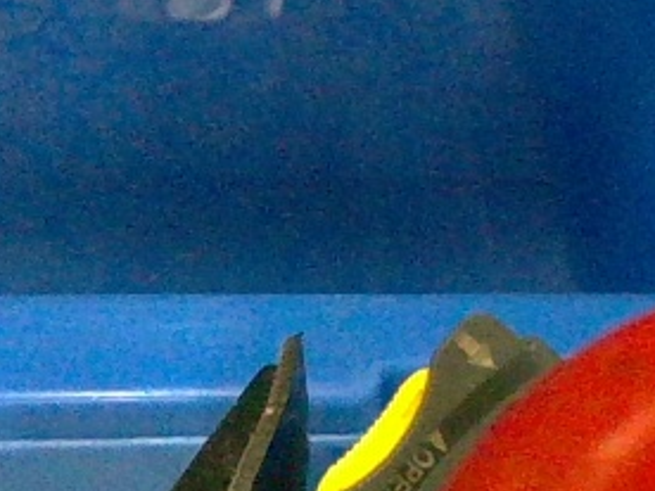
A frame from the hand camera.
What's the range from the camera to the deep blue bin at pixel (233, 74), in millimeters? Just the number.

497

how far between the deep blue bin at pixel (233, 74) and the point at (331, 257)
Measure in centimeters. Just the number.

13.4

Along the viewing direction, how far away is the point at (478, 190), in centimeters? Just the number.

44.0

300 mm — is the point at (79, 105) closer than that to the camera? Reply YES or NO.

NO

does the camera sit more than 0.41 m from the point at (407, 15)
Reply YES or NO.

YES

